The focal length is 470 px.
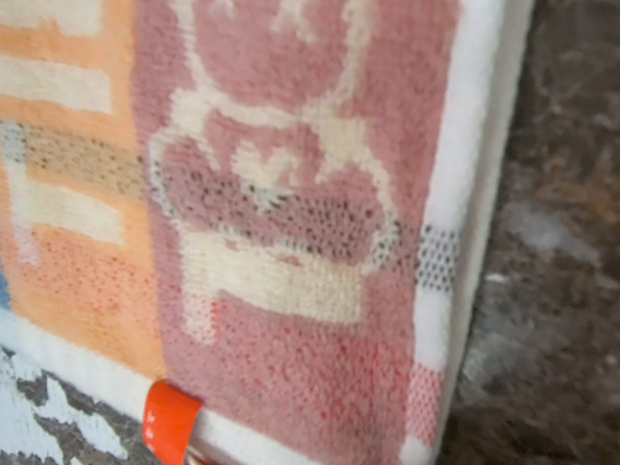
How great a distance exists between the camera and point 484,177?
0.073 metres

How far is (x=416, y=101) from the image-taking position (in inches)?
2.85

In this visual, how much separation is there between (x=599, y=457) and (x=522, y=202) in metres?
0.045

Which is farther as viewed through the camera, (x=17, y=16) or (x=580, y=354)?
(x=17, y=16)

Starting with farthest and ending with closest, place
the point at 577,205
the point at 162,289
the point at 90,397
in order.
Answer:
the point at 90,397 → the point at 162,289 → the point at 577,205

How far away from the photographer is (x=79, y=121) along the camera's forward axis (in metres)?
0.113

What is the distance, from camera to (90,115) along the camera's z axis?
11.1 centimetres

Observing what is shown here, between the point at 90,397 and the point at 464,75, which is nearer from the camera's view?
the point at 464,75

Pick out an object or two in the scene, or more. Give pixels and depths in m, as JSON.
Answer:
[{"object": "orange tag", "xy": [168, 423], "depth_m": 0.118}]

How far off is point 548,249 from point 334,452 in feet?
0.199

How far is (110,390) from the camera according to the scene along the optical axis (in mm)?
140

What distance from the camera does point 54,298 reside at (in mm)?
139

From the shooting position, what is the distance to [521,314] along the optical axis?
0.248 ft

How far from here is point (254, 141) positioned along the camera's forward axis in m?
0.089

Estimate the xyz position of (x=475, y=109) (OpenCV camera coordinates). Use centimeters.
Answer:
(2.6, -1.8, 6.9)

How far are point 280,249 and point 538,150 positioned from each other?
0.050 m

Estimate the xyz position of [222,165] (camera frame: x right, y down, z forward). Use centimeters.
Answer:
(-1.5, -1.2, 9.4)
